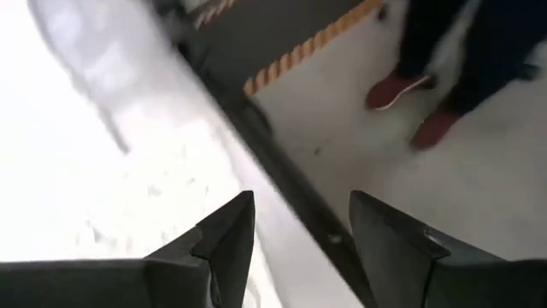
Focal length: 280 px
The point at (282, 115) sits 104.1 centimeters from the camera.
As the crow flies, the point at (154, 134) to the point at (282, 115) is 85.0 centimeters.
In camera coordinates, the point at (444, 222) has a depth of 86.5 centimeters.
